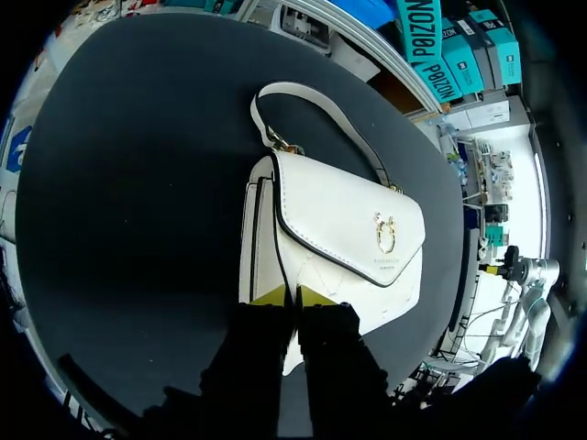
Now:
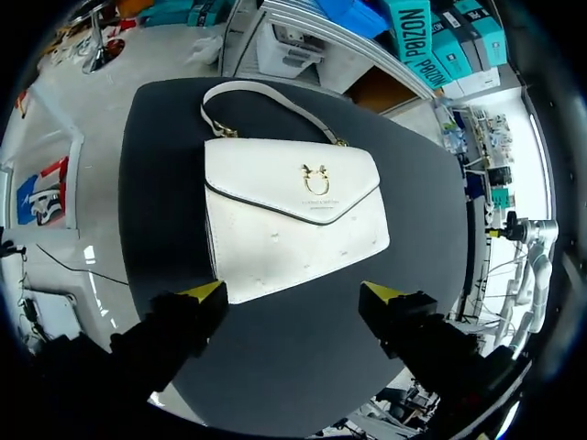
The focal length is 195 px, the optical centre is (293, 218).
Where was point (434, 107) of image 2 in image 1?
[439, 135]
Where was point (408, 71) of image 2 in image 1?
[416, 77]
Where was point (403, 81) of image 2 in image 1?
[410, 87]
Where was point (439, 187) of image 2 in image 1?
[438, 197]
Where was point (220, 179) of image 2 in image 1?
moved
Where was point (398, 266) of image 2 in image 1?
hidden
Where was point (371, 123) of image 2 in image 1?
[351, 86]
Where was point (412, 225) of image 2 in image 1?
hidden
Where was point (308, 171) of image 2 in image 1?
moved
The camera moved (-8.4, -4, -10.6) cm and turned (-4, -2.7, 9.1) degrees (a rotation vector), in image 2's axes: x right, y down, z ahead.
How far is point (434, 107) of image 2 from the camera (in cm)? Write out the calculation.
In image 1: (439, 135)
Lens distortion: too large to triangulate
Depth by eye ≈ 269.7 cm
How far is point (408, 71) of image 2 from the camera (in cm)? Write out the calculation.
In image 1: (416, 77)
Lens distortion: too large to triangulate
Depth by eye ≈ 53.2 cm
